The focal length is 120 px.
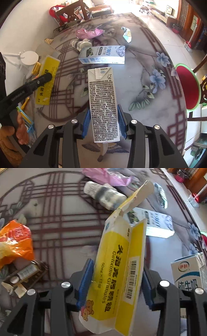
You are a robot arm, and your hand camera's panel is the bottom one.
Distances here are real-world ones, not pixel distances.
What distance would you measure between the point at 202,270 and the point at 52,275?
0.249 m

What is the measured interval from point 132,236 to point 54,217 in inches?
7.76

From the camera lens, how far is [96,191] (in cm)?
24.0

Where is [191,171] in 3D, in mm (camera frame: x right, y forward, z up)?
(1774, 1565, 1574)

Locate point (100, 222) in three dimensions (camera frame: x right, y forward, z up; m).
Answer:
(-0.007, 0.263, 0.066)

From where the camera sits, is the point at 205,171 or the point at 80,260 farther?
the point at 205,171

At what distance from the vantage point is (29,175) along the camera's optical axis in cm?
27.5

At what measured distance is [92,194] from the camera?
0.250 metres

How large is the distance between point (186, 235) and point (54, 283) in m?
0.365

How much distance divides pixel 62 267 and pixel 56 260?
0.017m

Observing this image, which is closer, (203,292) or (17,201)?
(203,292)

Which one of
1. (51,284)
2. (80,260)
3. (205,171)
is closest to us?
(51,284)

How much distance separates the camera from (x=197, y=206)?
5.222ft

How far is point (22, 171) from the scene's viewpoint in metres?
0.277

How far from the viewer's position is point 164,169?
73.24 inches

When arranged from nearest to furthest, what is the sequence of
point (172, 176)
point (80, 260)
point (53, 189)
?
point (80, 260)
point (53, 189)
point (172, 176)

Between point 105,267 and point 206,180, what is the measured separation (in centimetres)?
257.1

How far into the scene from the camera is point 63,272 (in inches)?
8.43

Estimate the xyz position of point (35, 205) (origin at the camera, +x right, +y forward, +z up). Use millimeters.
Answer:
(-170, 247, 105)

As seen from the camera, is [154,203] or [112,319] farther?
[154,203]

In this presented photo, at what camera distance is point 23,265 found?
0.201 metres

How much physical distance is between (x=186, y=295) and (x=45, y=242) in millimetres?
242

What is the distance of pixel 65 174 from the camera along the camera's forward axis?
0.980 feet
